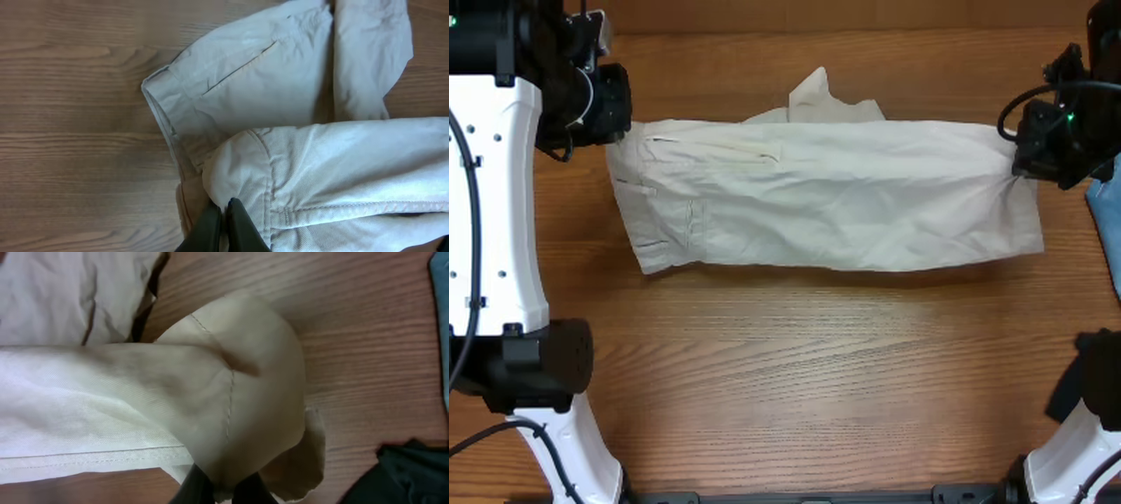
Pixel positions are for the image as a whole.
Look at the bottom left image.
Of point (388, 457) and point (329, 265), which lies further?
point (388, 457)

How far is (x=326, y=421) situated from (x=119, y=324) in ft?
1.069

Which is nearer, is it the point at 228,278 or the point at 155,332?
the point at 228,278

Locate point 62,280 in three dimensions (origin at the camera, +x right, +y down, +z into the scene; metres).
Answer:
(-0.238, -0.145, 0.336)

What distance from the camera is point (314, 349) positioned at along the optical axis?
11.32 inches

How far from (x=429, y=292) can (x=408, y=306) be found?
0.022 m

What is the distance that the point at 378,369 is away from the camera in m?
0.277

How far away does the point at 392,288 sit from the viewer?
0.820 ft

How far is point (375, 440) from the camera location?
0.303 metres

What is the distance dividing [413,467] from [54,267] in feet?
1.849

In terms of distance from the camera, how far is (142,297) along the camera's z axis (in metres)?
0.313

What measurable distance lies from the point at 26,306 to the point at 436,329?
0.569 m

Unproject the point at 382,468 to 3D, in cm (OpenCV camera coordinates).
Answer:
(21.8, 12.4, 30.6)

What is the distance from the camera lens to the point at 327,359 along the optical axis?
287 mm

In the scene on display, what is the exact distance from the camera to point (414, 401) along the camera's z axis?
0.278 metres

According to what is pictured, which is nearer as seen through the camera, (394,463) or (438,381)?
(438,381)

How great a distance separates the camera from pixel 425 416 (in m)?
0.281
